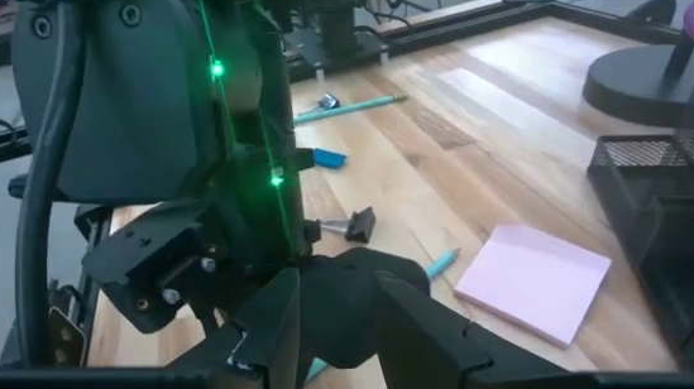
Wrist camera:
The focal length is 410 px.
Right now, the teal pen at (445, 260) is 23 cm from the gripper tips.
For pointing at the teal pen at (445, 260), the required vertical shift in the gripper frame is down.
